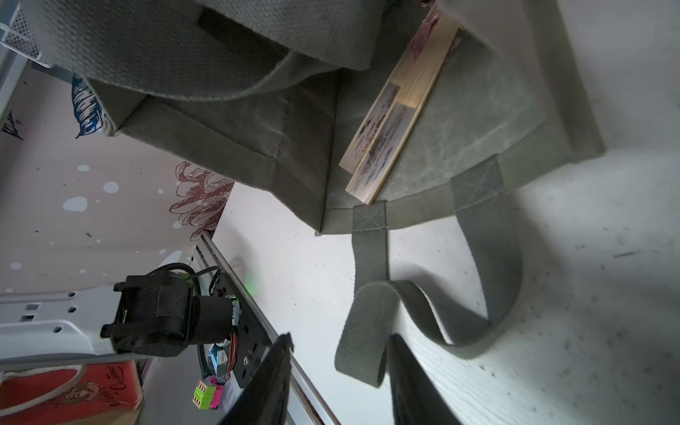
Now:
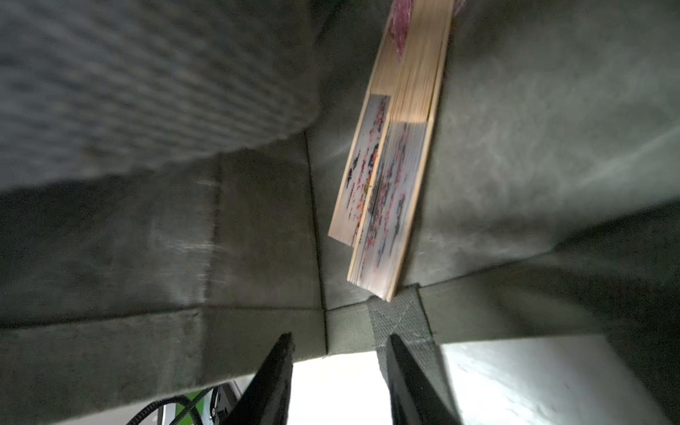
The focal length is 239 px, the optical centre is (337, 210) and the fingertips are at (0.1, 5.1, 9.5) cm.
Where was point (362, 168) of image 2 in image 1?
[371, 127]
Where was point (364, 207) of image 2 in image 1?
[366, 151]
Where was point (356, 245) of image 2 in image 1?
[356, 172]
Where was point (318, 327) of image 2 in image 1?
[319, 214]
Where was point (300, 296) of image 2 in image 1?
[315, 190]
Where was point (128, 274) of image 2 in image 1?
[245, 128]
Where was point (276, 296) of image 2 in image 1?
[304, 180]
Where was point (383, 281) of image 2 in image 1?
[366, 193]
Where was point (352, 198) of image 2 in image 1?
[360, 144]
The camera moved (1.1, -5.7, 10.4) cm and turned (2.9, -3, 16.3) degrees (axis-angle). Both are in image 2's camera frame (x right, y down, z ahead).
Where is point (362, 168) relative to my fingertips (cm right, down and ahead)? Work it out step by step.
In image 1: (371, 127)
Lens distortion: small, but non-square pixels can throw off triangulation
Depth by eye ~ 18.0 cm
Right of the camera ~ 1.9 cm
Down from the camera ~ -3.0 cm
Offset = (right, down, depth) - fingertips = (1.9, -3.0, 18.0) - (0.1, 5.1, 9.5) = (1.8, -8.1, 8.5) cm
Would closing now pinch that exact spot? no
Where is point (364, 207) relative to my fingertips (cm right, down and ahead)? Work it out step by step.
In image 1: (366, 151)
Lens distortion: small, but non-square pixels can throw off triangulation
Depth by eye ~ 17.5 cm
Right of the camera = (x - centre x) * depth / focal length = (364 - 337) * 17.5 / 239 = 2.0 cm
Down from the camera = (y - centre y) * depth / focal length = (207 - 210) * 17.5 / 239 = -0.2 cm
Offset = (right, down, depth) - fingertips = (2.0, -0.2, 17.5) - (0.1, 5.1, 9.5) = (1.9, -5.3, 8.0) cm
Would closing now pinch that exact spot? no
